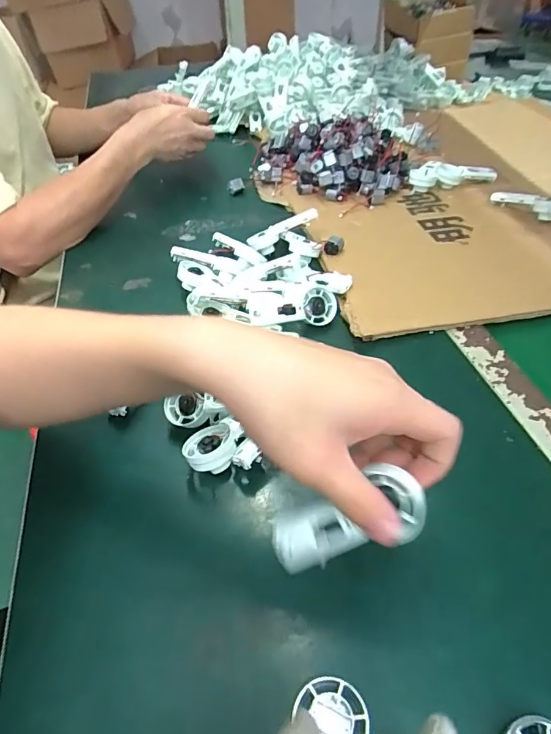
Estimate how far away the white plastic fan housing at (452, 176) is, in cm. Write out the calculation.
Edge pixels: (408, 183), (497, 172)
Actual span: about 13.1 cm
Span in pixels = sqrt((497 - 408)^2 + (183 - 172)^2) = 90 px
Focal length: about 470 px
Depth = focal length * actual span / span in pixels = 470 * 13.1 / 90 = 68.4 cm
